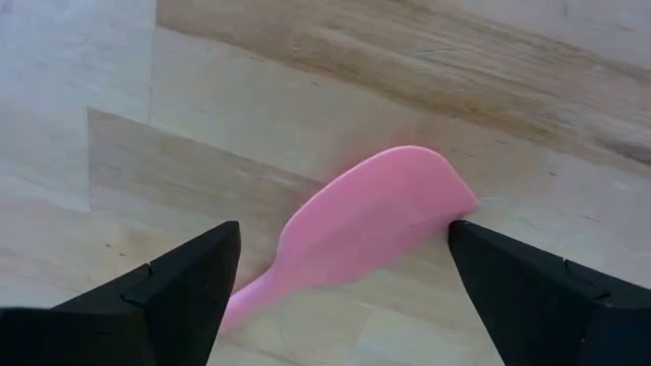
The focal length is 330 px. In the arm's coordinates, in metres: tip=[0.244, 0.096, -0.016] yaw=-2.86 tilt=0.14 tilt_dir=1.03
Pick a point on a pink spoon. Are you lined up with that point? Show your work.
Pink spoon: at (399, 197)
Spot straight below the gripper: (356, 239)
Gap right in the image ≈ 0.012 m
Gap up in the image ≈ 0.019 m
Image right, in the arm's axes = (cos(yaw), sin(yaw)) = (cos(-2.86), sin(-2.86)) = (-0.961, -0.278)
Image up, in the arm's axes = (-sin(yaw), cos(yaw)) = (0.278, -0.961)
Move = gap right · image right + gap up · image up = 0.012 · (-0.961, -0.278) + 0.019 · (0.278, -0.961) = (-0.006, -0.022) m
New position = tip + move = (0.244, 0.096) + (-0.006, -0.022) = (0.238, 0.074) m
Length of the move = √((-0.006)² + (-0.022)²) = 0.023 m
Lined up (within 0.02 m)? 0.023 ≥ 0.02, so no
